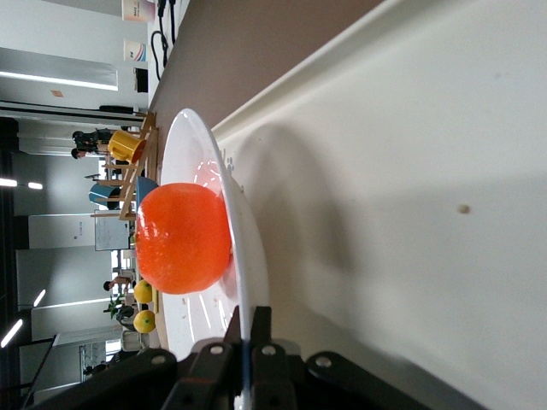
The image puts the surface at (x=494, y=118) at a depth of 8 centimetres.
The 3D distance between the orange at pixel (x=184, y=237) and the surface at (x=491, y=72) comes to 16 centimetres.
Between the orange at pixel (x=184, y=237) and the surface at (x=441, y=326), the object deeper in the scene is the orange at pixel (x=184, y=237).
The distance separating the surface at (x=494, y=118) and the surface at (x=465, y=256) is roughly 4 centimetres.
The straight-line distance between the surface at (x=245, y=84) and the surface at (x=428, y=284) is 21 centimetres.
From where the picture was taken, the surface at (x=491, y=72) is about 8 centimetres away.
